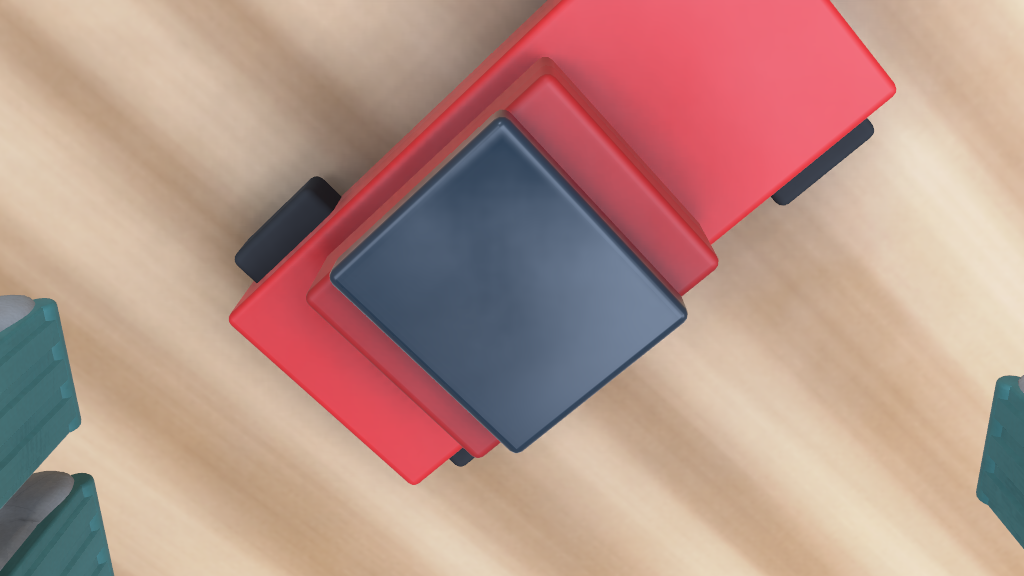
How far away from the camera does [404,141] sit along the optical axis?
0.705 feet

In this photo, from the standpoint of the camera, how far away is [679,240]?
0.182 metres

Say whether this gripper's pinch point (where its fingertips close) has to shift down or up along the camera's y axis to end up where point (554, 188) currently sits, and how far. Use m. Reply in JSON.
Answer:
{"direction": "up", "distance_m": 0.038}

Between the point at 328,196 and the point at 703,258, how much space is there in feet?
0.289

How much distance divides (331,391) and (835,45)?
0.131m

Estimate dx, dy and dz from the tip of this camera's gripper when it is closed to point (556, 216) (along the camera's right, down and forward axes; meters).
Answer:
(0.005, -0.033, 0.041)

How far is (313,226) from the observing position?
21.8cm

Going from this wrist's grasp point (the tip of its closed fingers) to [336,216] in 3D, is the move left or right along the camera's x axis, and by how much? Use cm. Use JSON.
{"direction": "left", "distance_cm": 4.0}

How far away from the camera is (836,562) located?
26.9 centimetres

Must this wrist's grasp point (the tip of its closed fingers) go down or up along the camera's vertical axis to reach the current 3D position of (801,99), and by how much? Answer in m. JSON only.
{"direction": "up", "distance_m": 0.059}

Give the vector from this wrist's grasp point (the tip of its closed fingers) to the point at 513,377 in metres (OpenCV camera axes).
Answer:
(-0.003, -0.003, 0.053)

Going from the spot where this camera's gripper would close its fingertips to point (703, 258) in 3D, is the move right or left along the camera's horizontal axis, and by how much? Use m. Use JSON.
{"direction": "right", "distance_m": 0.033}

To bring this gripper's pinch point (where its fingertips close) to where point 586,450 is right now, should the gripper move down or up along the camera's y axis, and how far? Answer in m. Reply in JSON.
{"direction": "down", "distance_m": 0.023}

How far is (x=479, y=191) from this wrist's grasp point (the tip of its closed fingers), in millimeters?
55

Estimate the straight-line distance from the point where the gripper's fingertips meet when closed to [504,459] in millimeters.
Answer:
130

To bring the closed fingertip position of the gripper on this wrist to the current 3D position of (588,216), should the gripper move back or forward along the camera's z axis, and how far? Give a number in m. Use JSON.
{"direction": "forward", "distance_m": 0.042}

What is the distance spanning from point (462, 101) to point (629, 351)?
6.1cm

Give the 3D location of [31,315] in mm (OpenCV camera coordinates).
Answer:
(-59, 3, 118)

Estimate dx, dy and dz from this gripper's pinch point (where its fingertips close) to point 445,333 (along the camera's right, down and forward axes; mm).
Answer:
(-15, -12, 50)

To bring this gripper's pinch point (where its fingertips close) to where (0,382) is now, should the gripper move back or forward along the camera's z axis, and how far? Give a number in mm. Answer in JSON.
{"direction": "back", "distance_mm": 21}
